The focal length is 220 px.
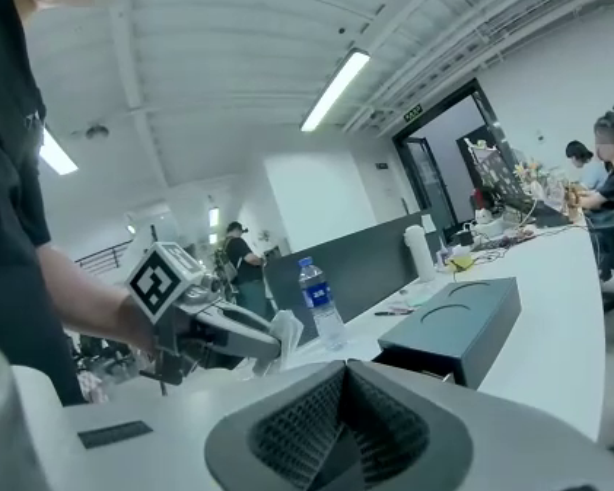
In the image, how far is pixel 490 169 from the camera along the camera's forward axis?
2.721 feet

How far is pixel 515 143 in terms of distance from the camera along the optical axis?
1974mm

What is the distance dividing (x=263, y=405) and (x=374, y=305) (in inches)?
26.06

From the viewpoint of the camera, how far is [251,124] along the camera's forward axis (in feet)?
8.571

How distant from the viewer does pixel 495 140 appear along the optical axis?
2.216m

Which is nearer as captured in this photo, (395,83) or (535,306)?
(535,306)

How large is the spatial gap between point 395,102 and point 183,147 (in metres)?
3.055

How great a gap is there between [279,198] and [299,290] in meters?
2.191

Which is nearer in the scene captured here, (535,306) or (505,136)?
(535,306)

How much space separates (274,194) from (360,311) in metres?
2.203

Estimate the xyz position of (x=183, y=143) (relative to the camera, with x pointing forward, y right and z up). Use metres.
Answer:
(2.467, -1.542, 1.221)

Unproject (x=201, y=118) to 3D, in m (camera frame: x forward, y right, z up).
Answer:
(2.205, -1.198, 1.378)

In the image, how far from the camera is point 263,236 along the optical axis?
314.1cm

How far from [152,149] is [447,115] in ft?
13.905

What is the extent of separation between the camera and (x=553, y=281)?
293mm

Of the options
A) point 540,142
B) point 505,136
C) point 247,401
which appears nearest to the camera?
point 247,401

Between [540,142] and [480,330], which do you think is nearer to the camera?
[480,330]

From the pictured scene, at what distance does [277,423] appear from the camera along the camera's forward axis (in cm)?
6.3

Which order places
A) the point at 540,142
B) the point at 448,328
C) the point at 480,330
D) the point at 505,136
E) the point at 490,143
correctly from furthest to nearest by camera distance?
the point at 490,143
the point at 505,136
the point at 540,142
the point at 448,328
the point at 480,330

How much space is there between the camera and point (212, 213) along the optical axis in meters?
4.158

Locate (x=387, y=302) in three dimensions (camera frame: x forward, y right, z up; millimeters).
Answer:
(657, 252, -184)

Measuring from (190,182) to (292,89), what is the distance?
2.063m

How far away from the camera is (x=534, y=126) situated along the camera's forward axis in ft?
5.489
